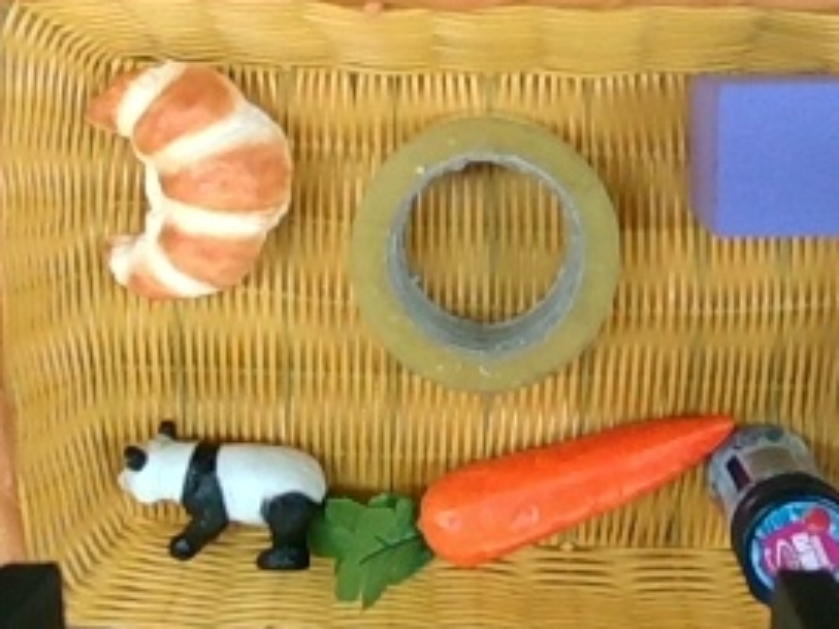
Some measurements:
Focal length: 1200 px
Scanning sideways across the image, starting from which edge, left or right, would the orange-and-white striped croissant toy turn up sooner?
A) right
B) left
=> B
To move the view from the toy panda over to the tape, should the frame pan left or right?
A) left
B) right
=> B
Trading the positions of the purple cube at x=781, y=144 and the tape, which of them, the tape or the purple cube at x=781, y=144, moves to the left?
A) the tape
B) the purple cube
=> B
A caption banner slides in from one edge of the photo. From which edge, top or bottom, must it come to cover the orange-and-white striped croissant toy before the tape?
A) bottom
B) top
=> B
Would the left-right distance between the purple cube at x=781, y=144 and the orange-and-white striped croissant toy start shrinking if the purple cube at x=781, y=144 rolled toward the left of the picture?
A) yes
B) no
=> A
